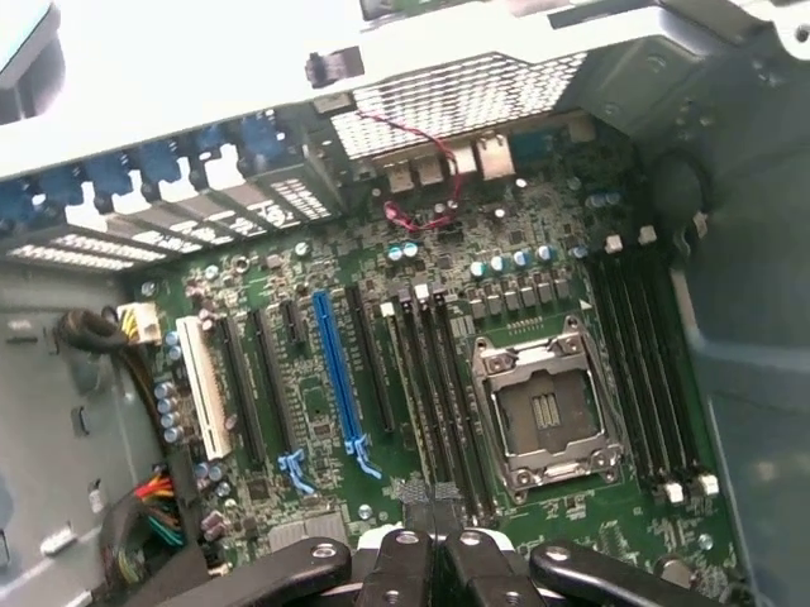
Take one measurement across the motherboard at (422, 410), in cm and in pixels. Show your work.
Physical size ~ 30.7 cm
Edges: (195, 463), (686, 350)
Apparent size = sqrt((686 - 195)**2 + (463 - 350)**2) = 504 px
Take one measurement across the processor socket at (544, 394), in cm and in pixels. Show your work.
Physical size ~ 8.4 cm
Edges: (532, 341), (564, 479)
Apparent size = sqrt((564 - 532)**2 + (479 - 341)**2) = 142 px
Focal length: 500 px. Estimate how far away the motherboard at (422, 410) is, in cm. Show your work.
Distance from the camera = focal length * physical size / apparent size = 500 * 30.7 / 504 = 30.5 cm
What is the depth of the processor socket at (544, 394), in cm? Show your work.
Distance from the camera = focal length * physical size / apparent size = 500 * 8.4 / 142 = 29.6 cm
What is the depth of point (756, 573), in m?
0.286
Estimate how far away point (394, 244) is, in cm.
30.7
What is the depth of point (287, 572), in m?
0.092
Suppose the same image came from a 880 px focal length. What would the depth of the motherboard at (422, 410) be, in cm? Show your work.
Distance from the camera = focal length * physical size / apparent size = 880 * 30.7 / 504 = 53.6 cm
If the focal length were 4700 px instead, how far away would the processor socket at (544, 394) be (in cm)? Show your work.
Distance from the camera = focal length * physical size / apparent size = 4700 * 8.4 / 142 = 278.0 cm
